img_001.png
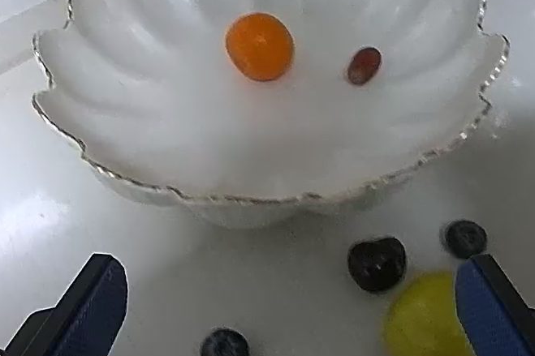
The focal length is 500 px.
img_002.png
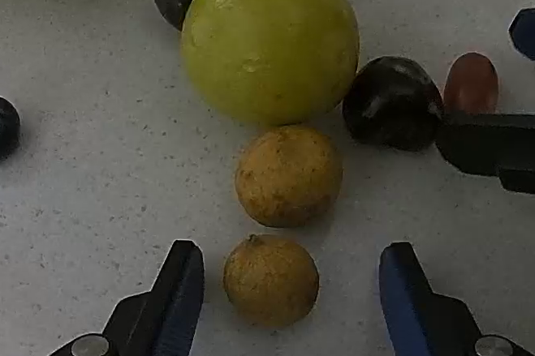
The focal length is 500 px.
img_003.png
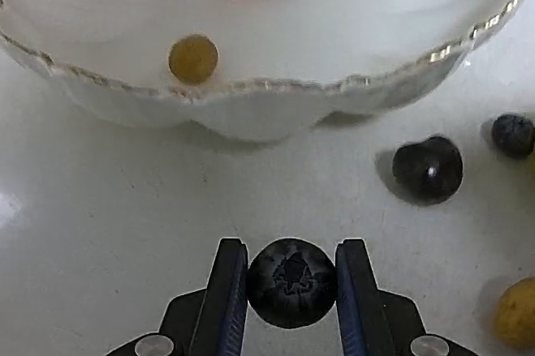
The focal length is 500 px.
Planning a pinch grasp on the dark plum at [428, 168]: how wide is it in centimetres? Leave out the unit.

2.8

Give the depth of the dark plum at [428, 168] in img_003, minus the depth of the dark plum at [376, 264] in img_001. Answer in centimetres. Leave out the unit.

-4.0

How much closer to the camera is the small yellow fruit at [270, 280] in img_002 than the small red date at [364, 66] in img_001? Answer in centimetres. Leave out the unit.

21.8

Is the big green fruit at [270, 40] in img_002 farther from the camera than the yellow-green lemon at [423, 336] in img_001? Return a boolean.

False

